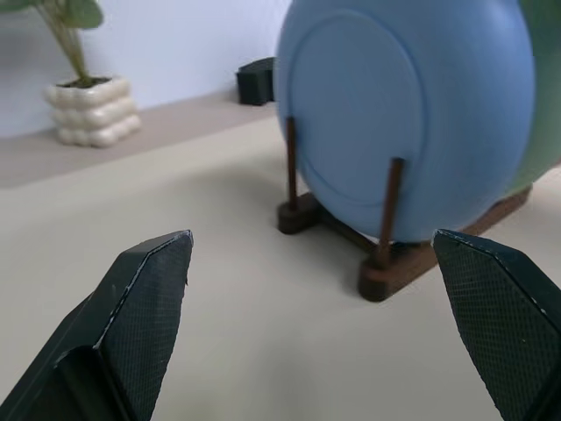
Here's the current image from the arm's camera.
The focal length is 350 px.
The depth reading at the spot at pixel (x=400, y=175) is 0.186 m.
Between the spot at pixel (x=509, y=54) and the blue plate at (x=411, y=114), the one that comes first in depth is the spot at pixel (x=509, y=54).
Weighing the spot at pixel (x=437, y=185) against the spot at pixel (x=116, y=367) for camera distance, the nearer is the spot at pixel (x=116, y=367).
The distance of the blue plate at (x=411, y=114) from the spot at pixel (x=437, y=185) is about 0.039 m.
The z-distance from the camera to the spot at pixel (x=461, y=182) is 0.172 m.
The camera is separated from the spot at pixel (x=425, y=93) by 0.162 m.
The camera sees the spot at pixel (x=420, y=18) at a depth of 0.151 m.
